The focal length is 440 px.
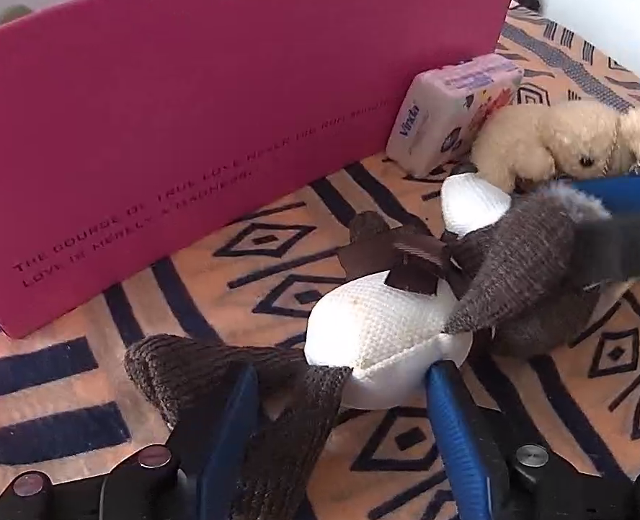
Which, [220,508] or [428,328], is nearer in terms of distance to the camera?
[220,508]

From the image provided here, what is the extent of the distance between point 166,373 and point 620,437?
160 mm

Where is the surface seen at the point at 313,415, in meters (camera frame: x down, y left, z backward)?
(0.037, 0.002, -0.101)

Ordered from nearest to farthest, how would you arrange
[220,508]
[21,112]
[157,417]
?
[220,508] → [21,112] → [157,417]

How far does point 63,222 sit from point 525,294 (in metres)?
0.14

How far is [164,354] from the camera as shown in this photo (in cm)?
11.3

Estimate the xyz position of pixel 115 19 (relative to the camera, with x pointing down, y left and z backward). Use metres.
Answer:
(-0.063, 0.055, -0.096)

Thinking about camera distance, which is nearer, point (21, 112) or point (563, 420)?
point (21, 112)

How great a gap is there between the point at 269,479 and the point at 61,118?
0.11m

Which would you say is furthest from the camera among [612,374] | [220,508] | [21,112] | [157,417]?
[612,374]

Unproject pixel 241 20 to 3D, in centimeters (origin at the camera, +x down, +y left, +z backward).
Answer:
(-7.3, 2.5, -12.1)

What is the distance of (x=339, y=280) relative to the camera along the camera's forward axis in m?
0.17

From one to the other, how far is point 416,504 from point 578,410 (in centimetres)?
7.4

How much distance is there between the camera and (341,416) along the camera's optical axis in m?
0.13

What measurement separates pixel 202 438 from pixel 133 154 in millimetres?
91

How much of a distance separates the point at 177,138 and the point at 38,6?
23.3 cm

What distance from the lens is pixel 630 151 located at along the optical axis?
16.1 cm

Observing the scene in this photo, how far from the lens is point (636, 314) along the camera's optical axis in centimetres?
17.1

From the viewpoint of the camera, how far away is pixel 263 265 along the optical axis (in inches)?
6.81

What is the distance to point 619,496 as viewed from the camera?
0.06 metres

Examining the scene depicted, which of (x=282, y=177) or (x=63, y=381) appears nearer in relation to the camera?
(x=63, y=381)

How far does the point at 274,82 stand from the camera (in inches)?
5.84

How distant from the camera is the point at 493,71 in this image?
0.20 metres
